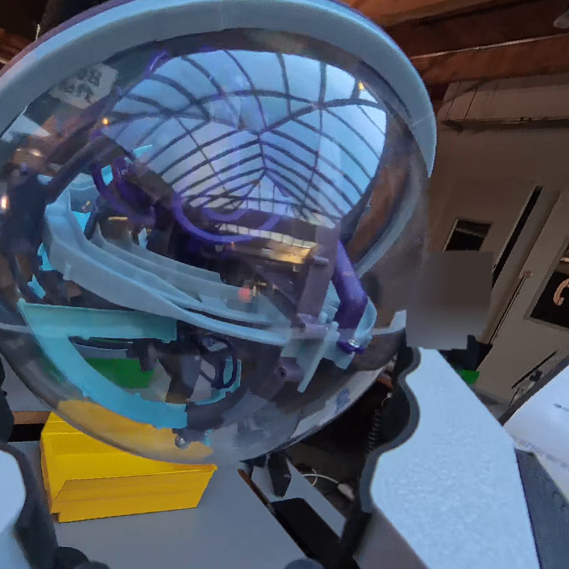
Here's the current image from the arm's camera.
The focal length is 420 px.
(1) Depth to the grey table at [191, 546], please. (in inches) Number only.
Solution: 25.7
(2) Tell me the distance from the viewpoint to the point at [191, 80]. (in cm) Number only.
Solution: 9.6
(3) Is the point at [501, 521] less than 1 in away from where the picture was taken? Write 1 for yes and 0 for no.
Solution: 0
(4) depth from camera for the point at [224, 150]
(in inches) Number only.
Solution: 3.9
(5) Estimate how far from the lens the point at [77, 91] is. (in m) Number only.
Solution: 0.091
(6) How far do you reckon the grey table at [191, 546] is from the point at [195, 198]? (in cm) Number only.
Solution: 74.6
